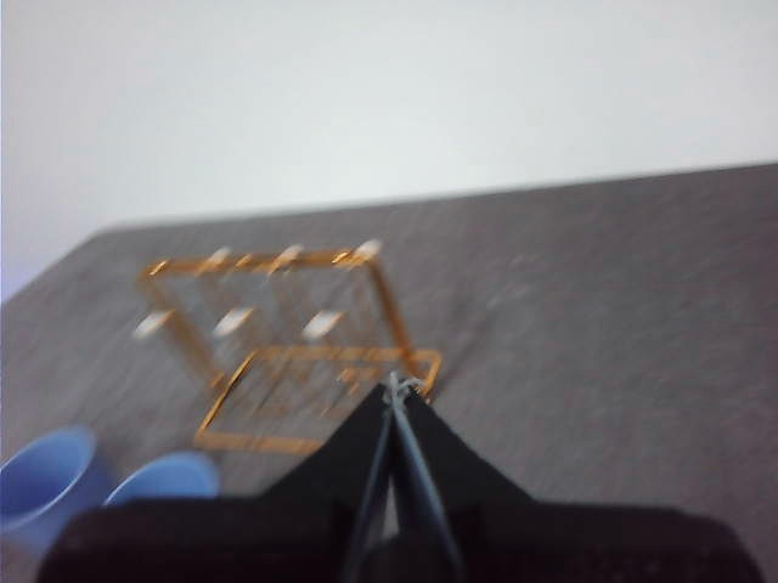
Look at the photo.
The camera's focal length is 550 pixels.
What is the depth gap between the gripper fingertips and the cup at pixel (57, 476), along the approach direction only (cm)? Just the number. 24.6
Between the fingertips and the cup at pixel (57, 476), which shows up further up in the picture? the fingertips
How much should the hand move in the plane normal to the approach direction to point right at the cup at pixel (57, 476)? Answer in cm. left by 27.6; down by 23.0
